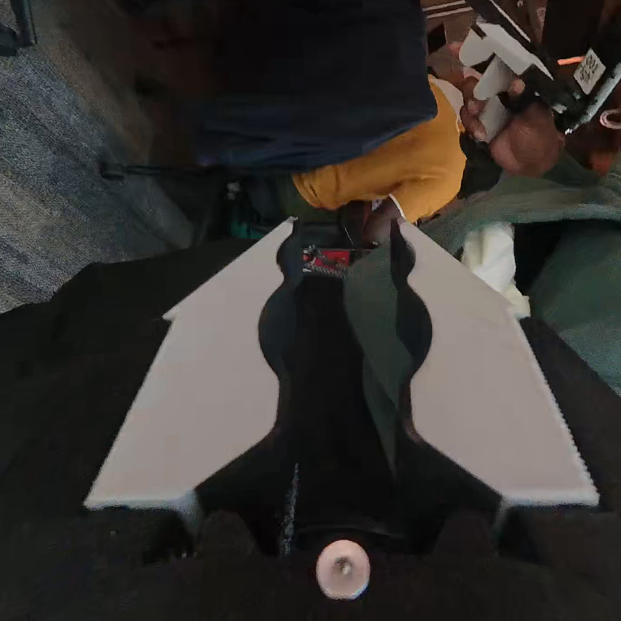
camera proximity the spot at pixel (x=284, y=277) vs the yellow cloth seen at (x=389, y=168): The spot at pixel (x=284, y=277).
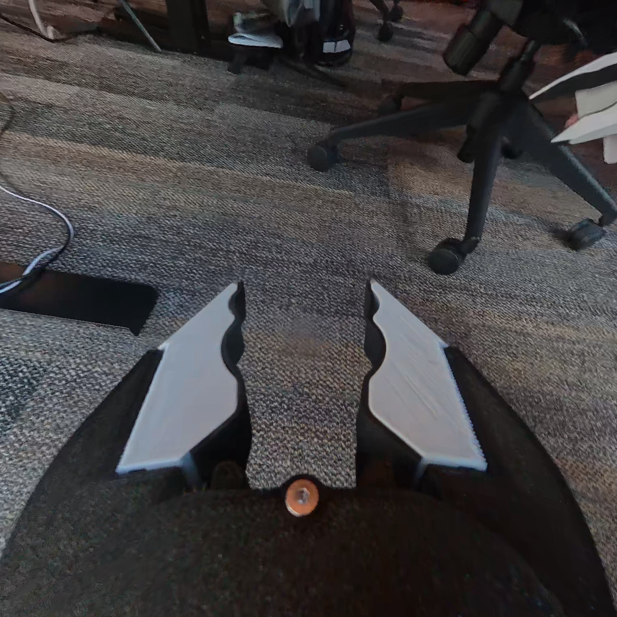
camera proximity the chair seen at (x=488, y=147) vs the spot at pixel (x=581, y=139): The spot at pixel (x=581, y=139).
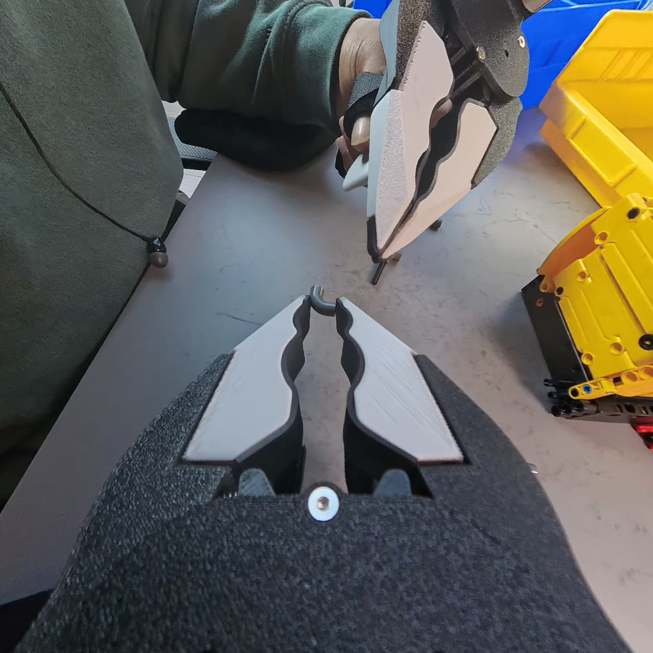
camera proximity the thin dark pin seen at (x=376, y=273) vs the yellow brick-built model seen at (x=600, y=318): The yellow brick-built model.
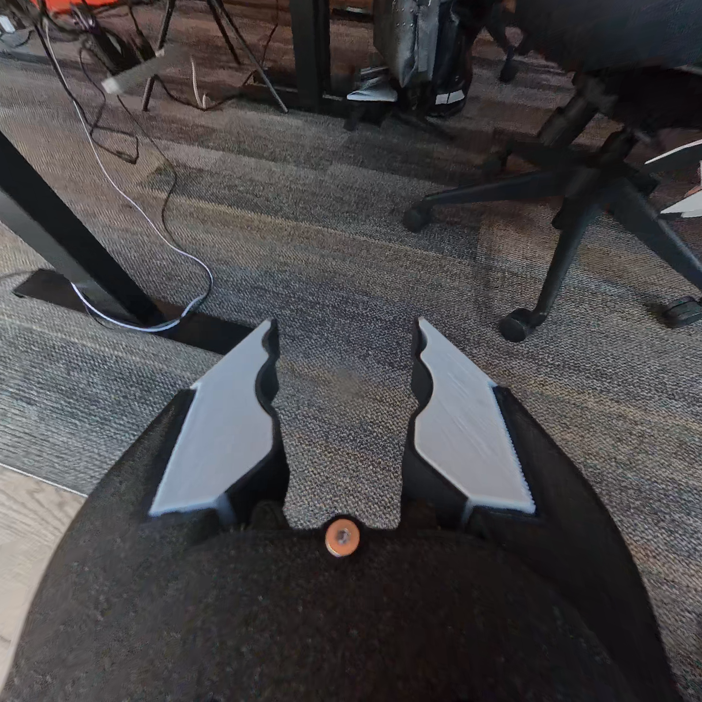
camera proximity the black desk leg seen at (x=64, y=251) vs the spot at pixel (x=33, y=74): The black desk leg seen at (x=64, y=251).
